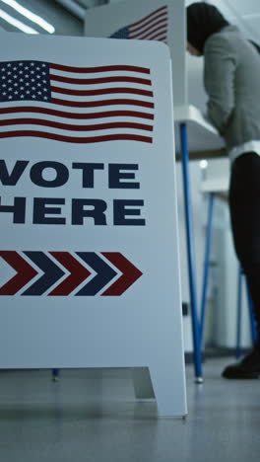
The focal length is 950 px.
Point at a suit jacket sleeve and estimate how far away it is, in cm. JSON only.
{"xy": [220, 80], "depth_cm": 358.4}
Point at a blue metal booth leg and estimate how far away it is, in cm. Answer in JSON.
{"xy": [190, 252], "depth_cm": 347.7}
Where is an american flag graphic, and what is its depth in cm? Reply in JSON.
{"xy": [147, 28], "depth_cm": 379.2}
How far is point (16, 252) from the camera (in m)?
2.413
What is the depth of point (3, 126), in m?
2.474
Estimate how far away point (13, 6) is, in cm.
391.7
